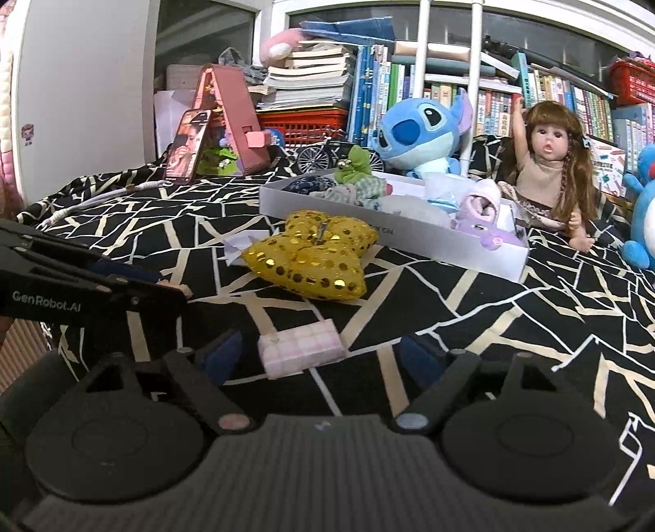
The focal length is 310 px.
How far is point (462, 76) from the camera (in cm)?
48.8
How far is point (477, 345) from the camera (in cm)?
16.6
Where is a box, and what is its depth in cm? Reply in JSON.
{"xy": [444, 244], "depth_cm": 25.9}
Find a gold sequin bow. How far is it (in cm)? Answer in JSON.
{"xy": [312, 259], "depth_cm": 19.6}
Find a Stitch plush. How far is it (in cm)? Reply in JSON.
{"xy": [417, 137], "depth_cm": 43.6}
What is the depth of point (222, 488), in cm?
3.7
